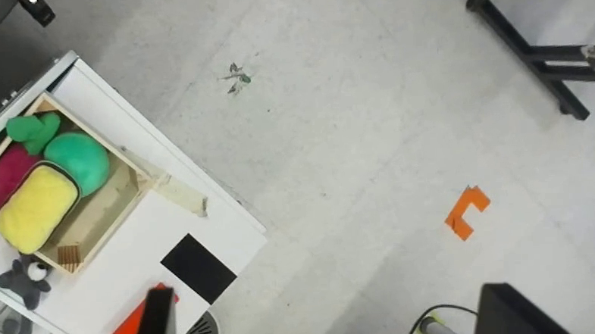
Does the right side of the frame lie nearer to the rounded green soft toy near 73,150 than the left side does?
no

If I push the grey soft toy near 22,279 from its right side, will it move toward the centre or away from the centre of the photo?
away from the centre

